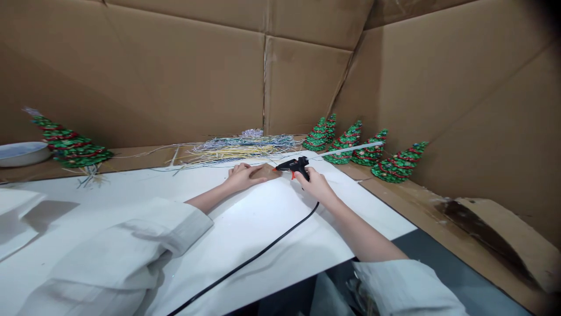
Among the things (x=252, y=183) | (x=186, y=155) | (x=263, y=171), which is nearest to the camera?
(x=252, y=183)

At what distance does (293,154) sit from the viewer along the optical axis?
21.59 inches

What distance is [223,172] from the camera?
1.383 feet

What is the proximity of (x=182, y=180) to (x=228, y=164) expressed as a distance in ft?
0.446

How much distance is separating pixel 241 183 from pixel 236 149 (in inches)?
8.80

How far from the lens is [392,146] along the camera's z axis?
0.500m

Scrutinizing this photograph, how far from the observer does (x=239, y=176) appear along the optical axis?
350 millimetres

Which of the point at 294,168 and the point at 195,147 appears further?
the point at 195,147

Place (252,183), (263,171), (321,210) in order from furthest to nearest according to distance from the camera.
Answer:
1. (263,171)
2. (252,183)
3. (321,210)

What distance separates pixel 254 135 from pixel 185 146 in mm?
292

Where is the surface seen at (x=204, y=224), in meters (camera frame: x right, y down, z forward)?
(-0.141, 0.164, 0.258)

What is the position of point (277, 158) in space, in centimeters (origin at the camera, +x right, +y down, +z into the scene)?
(-0.7, -0.1, 50.9)

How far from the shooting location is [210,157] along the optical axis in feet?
1.542

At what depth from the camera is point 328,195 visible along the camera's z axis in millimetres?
271

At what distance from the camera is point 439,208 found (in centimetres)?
35.0

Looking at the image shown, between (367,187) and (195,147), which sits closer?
(367,187)

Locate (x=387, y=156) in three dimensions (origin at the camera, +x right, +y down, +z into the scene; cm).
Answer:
(40.7, -1.2, 51.6)

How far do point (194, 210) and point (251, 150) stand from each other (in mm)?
317

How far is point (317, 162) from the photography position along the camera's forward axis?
0.514 m

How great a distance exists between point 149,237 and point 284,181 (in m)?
0.295

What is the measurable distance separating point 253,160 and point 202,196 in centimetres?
23.3

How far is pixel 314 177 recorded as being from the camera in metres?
0.300
